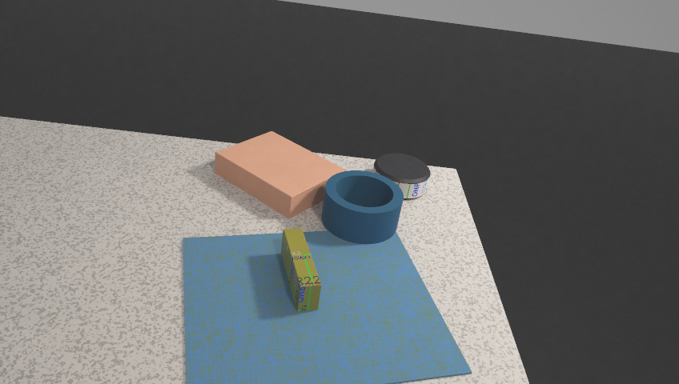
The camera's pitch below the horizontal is 32 degrees.
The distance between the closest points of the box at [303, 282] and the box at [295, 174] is 7.2 cm.
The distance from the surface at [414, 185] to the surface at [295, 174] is 17.2 cm.
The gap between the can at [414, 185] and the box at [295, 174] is 4.8 cm.
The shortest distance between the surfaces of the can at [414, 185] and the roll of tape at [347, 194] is 3.0 cm.
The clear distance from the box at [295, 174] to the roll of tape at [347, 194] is 1.4 cm.
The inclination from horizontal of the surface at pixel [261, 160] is 0 degrees.
